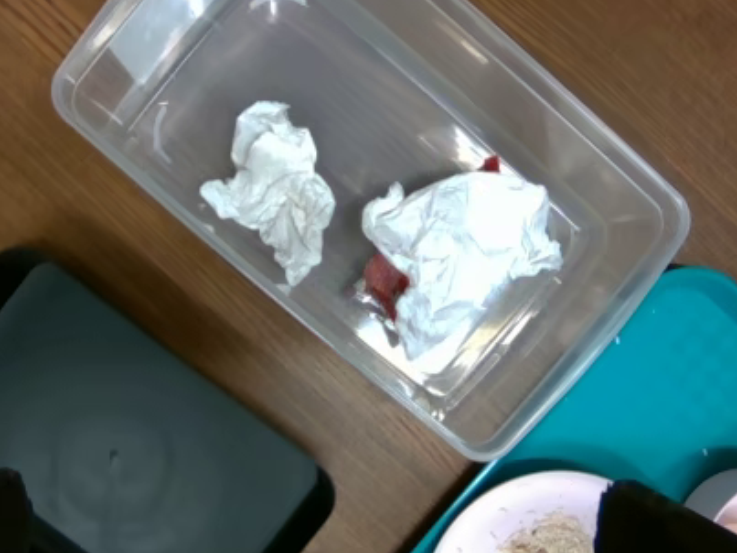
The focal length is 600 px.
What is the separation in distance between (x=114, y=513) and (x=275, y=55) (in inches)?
13.31

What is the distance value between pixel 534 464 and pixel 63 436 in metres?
0.334

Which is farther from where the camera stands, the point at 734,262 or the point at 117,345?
the point at 734,262

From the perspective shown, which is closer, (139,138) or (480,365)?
(139,138)

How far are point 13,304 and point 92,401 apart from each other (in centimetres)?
8.6

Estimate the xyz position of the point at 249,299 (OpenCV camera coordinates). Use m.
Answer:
(-0.084, 0.016, 0.411)

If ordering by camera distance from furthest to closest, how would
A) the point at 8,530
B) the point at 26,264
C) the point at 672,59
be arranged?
the point at 672,59 → the point at 26,264 → the point at 8,530

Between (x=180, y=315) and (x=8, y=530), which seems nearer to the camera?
(x=8, y=530)

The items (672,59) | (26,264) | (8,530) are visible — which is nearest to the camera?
(8,530)

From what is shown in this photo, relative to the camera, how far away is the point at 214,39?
40.6 cm

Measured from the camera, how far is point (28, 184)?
0.392 meters

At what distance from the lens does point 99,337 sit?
395 millimetres

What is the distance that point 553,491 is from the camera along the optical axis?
425 millimetres

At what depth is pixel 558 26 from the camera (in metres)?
0.442

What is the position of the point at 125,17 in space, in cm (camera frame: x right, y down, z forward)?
(-12.9, -13.7, 30.7)

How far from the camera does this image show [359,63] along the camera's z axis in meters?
0.419

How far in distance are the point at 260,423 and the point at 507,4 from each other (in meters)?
0.345

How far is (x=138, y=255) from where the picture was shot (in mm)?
402

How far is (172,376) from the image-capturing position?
1.317ft

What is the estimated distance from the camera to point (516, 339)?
1.423 ft

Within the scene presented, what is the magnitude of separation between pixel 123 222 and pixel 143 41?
0.123 metres

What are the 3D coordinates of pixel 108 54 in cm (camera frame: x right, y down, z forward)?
(-14.1, -12.1, 31.4)

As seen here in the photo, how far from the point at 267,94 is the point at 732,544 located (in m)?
0.390
